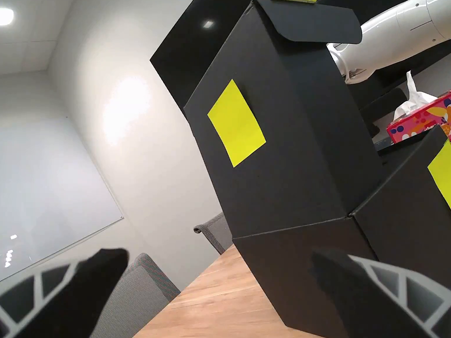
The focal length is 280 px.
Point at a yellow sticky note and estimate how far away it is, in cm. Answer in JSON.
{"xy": [231, 117], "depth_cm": 32.4}
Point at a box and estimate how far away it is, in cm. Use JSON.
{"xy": [312, 183], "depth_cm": 25.5}
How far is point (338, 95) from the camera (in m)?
0.265
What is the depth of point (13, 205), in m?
2.142
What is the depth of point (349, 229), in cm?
22.8
